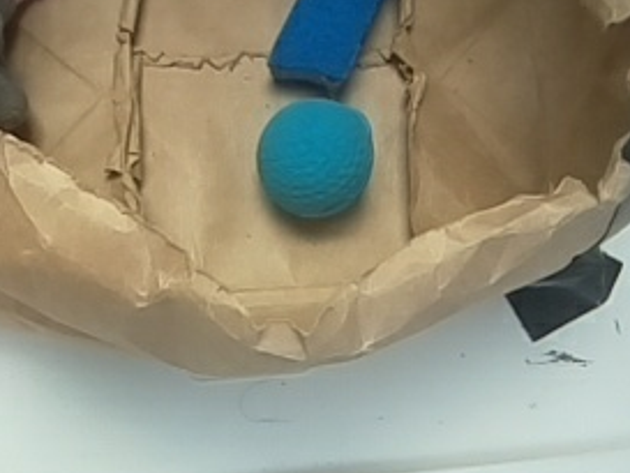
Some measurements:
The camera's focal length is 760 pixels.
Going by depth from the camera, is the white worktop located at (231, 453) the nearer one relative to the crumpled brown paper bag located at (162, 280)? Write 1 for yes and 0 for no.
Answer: 0
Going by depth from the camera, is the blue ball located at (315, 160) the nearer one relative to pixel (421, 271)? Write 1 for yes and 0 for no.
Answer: 0
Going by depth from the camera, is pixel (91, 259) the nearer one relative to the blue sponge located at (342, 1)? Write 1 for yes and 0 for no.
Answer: 1
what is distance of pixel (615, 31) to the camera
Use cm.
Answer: Approx. 21.8 cm
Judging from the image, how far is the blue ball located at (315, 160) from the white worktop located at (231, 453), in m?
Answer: Approx. 0.107 m
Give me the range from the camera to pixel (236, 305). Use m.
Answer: Approx. 0.155 m
